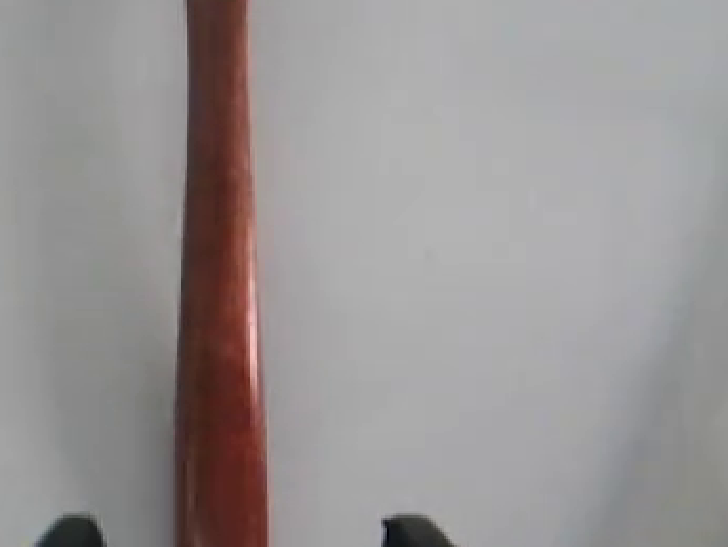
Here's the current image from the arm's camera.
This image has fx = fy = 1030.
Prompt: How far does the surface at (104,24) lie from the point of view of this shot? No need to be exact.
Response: 16 cm

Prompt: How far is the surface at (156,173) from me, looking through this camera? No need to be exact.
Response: 16 cm

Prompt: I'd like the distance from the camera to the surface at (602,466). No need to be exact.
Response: 18 cm

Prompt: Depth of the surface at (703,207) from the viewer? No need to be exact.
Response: 18 cm

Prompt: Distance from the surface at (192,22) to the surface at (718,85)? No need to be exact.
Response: 9 cm

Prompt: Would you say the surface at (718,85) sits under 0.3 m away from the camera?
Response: Yes

